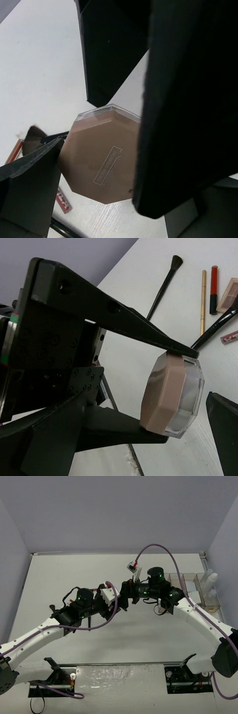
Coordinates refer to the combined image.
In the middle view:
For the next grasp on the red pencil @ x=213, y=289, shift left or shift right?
Right
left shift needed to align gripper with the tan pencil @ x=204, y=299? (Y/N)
N
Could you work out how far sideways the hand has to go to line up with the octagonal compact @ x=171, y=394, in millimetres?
18 mm to the right
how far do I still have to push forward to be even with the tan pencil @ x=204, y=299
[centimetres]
29.3 cm
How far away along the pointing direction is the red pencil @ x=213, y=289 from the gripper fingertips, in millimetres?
295 mm
